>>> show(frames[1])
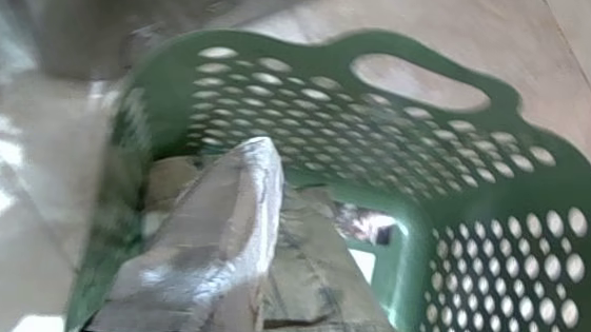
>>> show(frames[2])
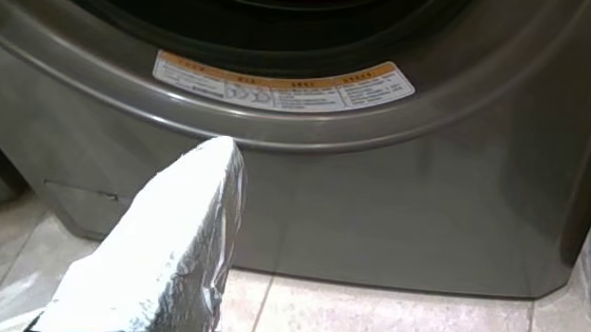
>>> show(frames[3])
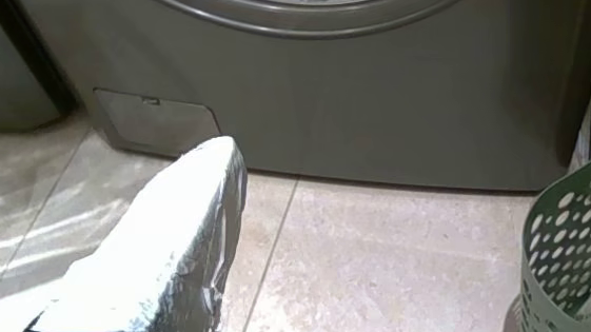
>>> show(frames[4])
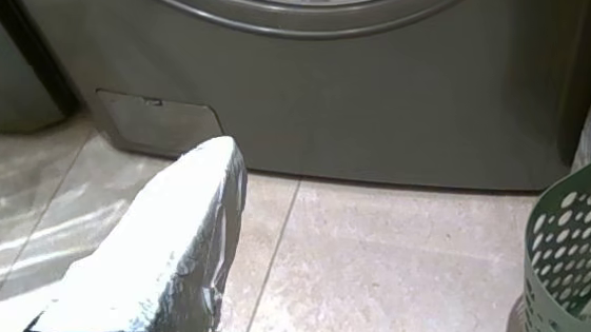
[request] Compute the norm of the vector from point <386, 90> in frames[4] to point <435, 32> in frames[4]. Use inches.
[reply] Approximately 4.5 in.
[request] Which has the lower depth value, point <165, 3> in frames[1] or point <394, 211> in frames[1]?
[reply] Looks like point <165, 3> in frames[1].
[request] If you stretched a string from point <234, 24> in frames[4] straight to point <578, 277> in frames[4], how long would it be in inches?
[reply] It's about 19.0 in.
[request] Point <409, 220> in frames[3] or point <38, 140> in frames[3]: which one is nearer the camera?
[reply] Looks like point <409, 220> in frames[3].
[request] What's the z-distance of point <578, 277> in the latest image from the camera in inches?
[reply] Depth: 28.8 in.
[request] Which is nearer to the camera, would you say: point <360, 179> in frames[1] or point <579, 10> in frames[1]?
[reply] Point <360, 179> in frames[1], I think.
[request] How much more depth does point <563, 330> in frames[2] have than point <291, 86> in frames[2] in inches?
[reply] By about 6.4 in.
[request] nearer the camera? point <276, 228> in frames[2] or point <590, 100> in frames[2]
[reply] That's point <590, 100> in frames[2].
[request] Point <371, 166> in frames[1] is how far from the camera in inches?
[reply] Around 29.0 in.
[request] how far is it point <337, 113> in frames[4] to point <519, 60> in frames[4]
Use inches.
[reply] Roughly 9.5 in.
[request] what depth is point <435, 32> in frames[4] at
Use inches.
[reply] Looks like 28.3 in.
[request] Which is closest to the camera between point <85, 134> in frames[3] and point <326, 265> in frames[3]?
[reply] Pretty sure it's point <326, 265> in frames[3].
